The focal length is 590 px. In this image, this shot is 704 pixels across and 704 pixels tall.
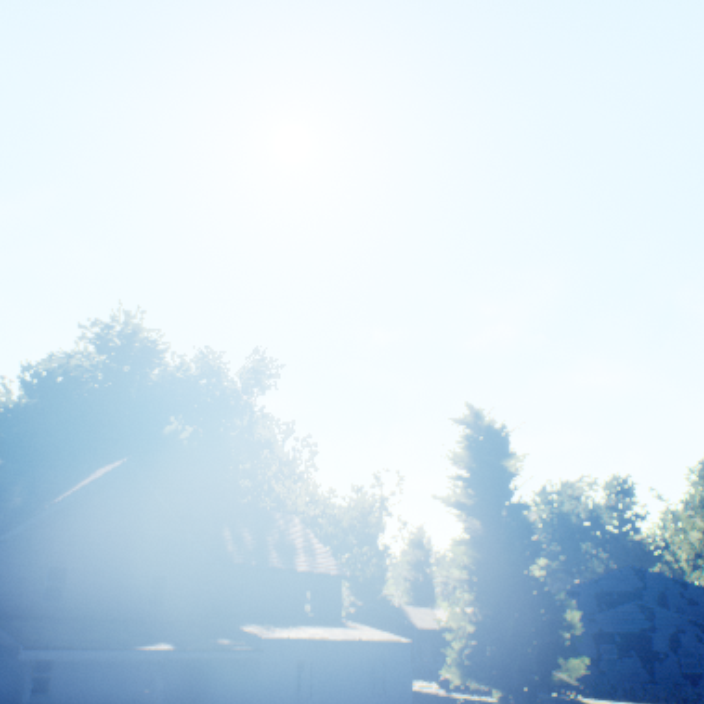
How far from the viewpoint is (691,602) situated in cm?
5436

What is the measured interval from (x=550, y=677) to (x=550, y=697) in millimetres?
15394

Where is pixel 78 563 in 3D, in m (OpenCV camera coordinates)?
(-12.27, 9.62, 24.96)

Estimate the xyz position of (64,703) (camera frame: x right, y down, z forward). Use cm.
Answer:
(-1193, 1465, 2280)

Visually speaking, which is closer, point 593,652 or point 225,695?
point 225,695

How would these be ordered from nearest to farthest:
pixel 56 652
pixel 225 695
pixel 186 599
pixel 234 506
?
pixel 56 652, pixel 225 695, pixel 186 599, pixel 234 506

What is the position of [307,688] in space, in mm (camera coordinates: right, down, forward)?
(-2149, 15438, 26422)

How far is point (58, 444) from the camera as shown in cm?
3822

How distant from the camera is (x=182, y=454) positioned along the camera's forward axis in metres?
38.1

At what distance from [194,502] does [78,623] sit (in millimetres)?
12315

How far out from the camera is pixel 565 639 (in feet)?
95.7

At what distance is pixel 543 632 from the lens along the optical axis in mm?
30122

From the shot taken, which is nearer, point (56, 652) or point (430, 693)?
point (56, 652)

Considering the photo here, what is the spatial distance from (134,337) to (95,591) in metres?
27.4

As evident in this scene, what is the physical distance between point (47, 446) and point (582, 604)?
161 ft

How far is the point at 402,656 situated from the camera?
102 feet

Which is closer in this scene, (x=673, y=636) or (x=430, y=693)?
(x=430, y=693)

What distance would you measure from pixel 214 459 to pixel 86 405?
1199cm

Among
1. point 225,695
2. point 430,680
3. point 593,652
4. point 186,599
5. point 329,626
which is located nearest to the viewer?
point 225,695

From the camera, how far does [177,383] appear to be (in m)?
51.3

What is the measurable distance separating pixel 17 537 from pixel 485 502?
76.4ft

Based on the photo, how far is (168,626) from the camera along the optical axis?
25679mm

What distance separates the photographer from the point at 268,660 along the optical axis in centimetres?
2500
